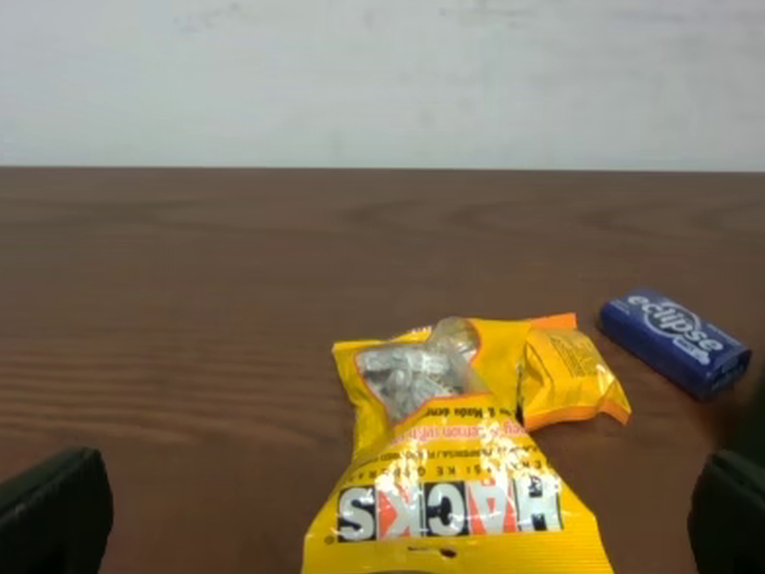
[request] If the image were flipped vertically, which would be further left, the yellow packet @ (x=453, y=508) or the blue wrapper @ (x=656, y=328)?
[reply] the yellow packet
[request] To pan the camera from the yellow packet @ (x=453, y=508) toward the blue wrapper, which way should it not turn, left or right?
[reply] left
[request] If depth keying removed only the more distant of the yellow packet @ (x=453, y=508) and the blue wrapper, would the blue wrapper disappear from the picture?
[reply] yes
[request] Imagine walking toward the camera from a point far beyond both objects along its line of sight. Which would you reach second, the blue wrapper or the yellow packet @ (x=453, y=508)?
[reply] the yellow packet
